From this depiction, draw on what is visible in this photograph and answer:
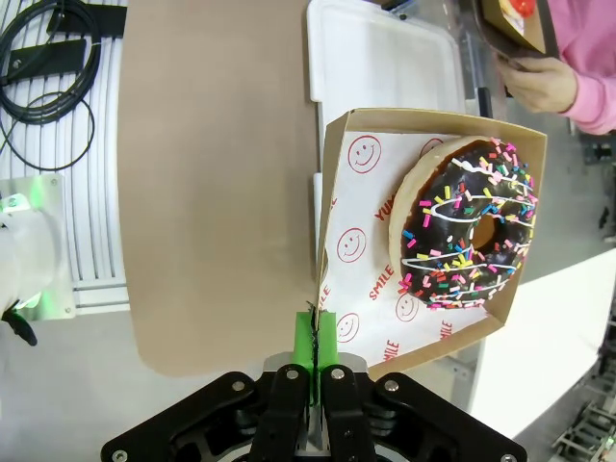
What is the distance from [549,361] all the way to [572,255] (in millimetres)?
2409

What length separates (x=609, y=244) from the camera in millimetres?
3263

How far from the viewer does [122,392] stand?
46.04 inches

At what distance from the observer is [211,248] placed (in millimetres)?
441

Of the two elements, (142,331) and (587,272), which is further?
(587,272)

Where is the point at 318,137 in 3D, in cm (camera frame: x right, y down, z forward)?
(1.3, -14.5, 48.1)

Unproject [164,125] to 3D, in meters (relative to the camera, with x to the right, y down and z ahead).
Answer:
(-0.181, -0.142, 0.394)

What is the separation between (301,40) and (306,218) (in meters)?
0.262

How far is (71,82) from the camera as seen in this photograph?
1.432 ft

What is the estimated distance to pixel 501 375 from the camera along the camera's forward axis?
0.801 m

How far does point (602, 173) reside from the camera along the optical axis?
290.9cm

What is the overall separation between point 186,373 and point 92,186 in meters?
0.332

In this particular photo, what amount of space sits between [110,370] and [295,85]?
125.4cm

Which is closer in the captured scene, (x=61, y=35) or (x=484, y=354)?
(x=61, y=35)

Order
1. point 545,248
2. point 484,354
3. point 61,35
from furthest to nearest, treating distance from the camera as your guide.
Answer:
point 545,248 > point 484,354 > point 61,35

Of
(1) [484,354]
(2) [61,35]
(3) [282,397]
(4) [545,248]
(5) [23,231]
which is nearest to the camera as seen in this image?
(3) [282,397]

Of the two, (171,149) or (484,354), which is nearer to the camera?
(171,149)

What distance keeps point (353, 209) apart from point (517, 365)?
3.176 feet

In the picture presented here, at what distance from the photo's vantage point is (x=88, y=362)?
109.9cm

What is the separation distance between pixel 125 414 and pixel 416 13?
1610 millimetres

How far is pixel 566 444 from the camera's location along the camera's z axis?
385.8cm

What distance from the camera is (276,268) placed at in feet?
1.586

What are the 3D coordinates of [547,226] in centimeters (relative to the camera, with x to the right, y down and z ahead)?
(191.2, -10.2, 234.1)
